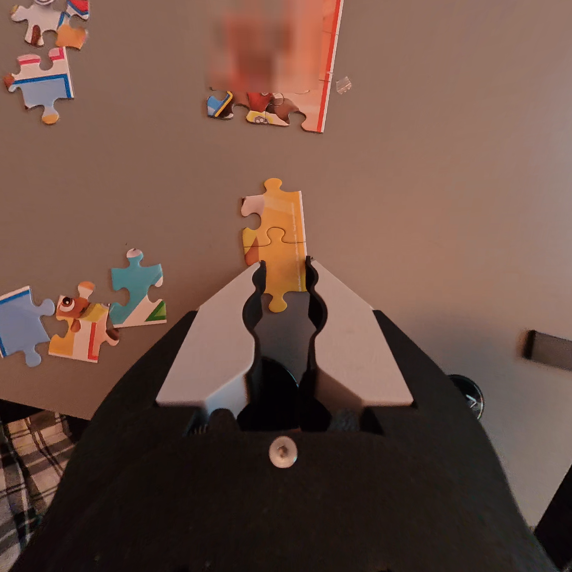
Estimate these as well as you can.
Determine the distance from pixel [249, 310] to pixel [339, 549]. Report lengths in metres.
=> 0.071 m
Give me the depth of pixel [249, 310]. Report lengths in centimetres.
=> 9.7 cm
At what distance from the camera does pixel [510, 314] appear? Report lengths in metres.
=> 0.151 m
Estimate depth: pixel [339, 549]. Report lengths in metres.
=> 0.038 m
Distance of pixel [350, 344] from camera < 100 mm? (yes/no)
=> Yes
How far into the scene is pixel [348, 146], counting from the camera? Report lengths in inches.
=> 6.2 in
